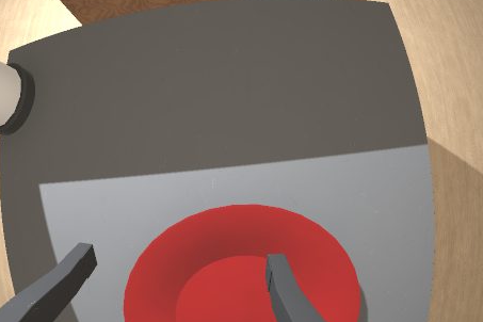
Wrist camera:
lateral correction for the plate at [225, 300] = right
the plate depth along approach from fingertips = 6.7 centimetres
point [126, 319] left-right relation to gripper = left
